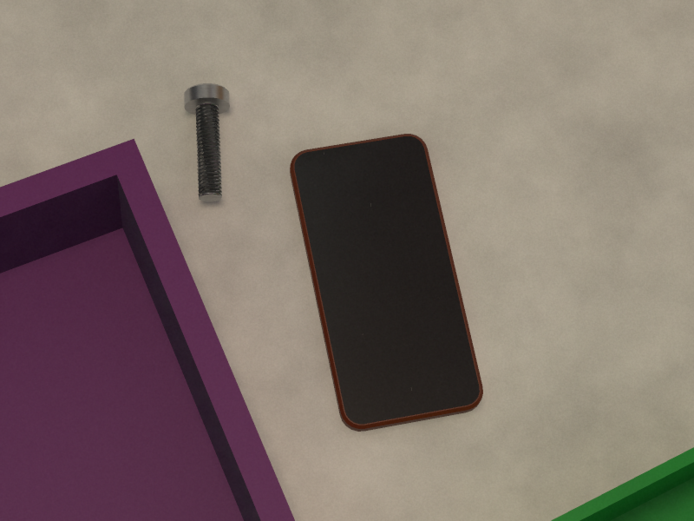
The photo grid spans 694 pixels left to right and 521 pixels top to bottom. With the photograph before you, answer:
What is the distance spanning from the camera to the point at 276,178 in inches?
37.65

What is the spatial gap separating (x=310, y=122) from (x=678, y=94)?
0.193 meters

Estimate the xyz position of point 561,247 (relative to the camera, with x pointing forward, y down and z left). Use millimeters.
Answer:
(956, -7, -108)

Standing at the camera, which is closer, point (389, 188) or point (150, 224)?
point (150, 224)

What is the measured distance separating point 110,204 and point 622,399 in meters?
0.266

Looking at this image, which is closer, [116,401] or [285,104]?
[116,401]

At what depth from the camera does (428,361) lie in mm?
923

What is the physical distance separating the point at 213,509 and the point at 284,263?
0.420 feet

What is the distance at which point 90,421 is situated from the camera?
906 millimetres

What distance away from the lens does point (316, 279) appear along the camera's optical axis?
93.2 centimetres

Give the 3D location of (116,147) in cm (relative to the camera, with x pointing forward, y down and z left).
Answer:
(87.5, -5.2, 10.6)

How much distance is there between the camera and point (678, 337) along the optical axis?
945 millimetres

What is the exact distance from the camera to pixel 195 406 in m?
0.912

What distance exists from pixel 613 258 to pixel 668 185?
0.164ft

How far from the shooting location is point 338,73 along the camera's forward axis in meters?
0.977

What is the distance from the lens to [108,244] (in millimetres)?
935

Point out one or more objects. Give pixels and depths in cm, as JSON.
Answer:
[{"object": "bolt", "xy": [207, 135], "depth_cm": 94.3}]
